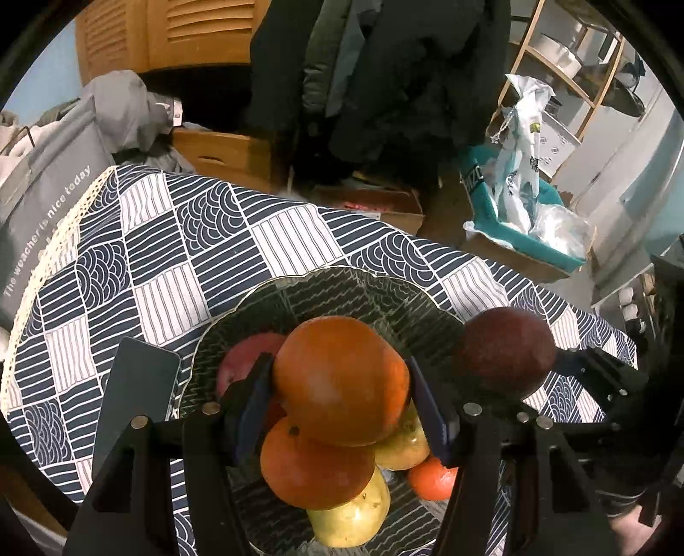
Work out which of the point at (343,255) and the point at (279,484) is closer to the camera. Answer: point at (279,484)
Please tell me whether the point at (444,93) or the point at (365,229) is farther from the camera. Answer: point at (444,93)
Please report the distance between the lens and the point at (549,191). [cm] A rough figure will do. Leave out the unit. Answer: 55
